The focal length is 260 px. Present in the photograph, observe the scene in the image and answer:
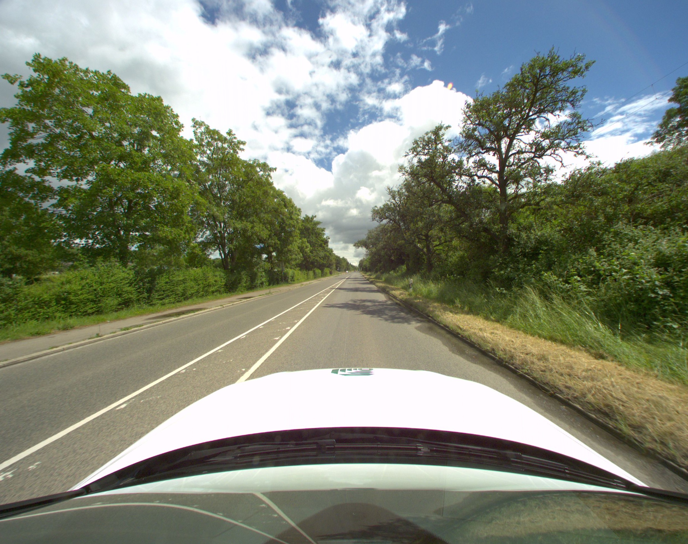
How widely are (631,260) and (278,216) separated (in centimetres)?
2571

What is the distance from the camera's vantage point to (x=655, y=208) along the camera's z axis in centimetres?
760

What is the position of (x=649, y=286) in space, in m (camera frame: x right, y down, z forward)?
(6.14, 0.32, 5.25)

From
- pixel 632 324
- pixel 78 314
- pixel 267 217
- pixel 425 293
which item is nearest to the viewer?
pixel 632 324

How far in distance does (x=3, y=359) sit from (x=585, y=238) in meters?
15.0

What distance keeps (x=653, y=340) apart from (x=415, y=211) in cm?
1554

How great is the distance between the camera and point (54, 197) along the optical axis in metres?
12.6

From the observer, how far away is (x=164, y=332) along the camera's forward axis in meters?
7.51

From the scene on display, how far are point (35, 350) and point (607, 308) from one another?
1296cm

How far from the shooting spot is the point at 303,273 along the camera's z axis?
51.1 meters

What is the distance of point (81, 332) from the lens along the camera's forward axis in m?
7.84

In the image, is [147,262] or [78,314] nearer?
[78,314]

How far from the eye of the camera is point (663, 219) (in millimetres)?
7514

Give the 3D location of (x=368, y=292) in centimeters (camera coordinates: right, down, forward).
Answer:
(138, 156, 1812)

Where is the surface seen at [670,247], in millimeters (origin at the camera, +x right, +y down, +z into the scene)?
(6768, -484, 5410)

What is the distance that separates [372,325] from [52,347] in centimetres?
778

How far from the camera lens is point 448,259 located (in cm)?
1853

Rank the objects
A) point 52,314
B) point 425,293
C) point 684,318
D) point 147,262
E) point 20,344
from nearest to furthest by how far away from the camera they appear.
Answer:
point 684,318 → point 20,344 → point 52,314 → point 147,262 → point 425,293

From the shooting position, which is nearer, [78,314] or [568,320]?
[568,320]

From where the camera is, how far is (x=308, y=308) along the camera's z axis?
35.7 ft

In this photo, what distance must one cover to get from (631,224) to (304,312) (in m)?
11.1

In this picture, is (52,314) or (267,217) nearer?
(52,314)

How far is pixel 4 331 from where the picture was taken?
7.07m
